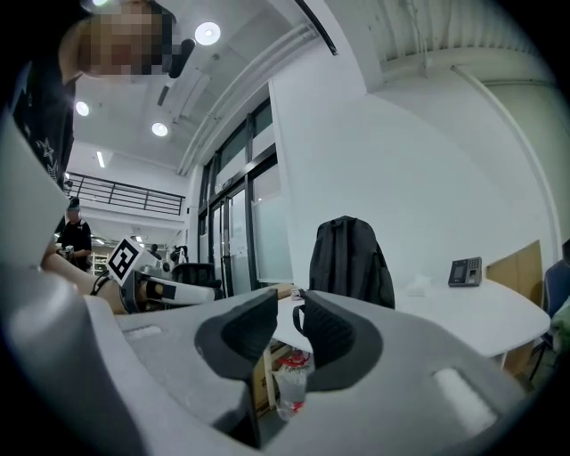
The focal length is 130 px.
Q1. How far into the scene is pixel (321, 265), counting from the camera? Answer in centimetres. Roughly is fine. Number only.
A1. 44

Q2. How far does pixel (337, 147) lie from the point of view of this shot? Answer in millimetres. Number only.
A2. 1065

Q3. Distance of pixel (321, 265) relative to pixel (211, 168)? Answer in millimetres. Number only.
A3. 4530

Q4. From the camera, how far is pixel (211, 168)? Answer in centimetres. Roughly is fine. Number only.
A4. 373

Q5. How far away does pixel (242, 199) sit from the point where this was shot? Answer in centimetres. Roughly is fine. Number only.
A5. 237

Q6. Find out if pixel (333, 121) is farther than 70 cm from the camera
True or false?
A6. True.

